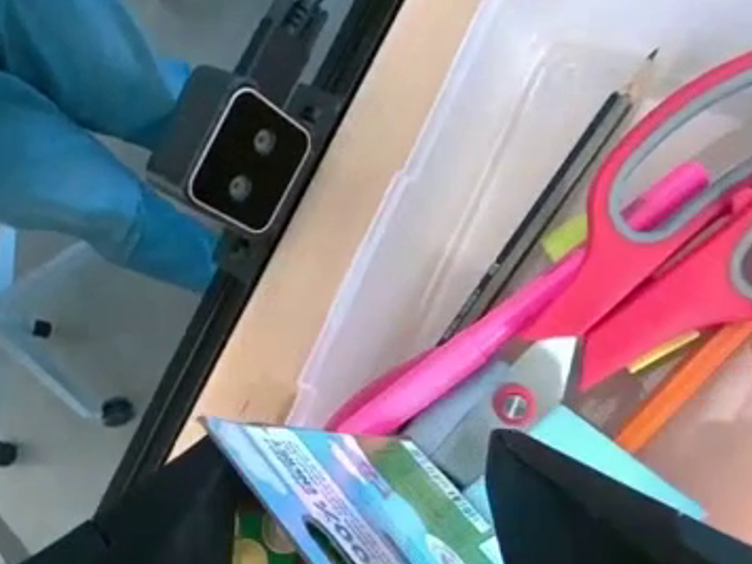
<question>From the tips of the fingers, how far forward along the approach axis is the pink pen at (465, 372)?</question>
<answer>3.3 inches in the pointing direction.</answer>
<question>sideways move needed to align with the pink pen at (465, 372)?</question>
<answer>Around 1.4 inches right.</answer>
